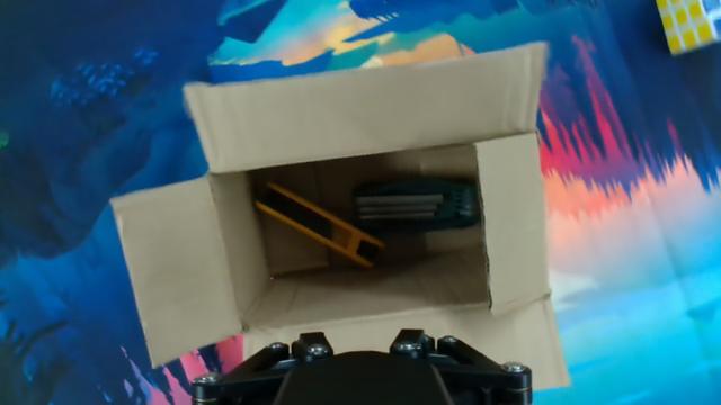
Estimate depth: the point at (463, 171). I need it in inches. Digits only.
17.9
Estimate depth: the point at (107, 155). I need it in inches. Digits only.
17.8
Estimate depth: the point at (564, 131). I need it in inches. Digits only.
18.2
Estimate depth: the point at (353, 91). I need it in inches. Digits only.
11.6
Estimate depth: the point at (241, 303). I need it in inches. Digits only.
13.4
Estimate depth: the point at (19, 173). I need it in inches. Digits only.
17.8
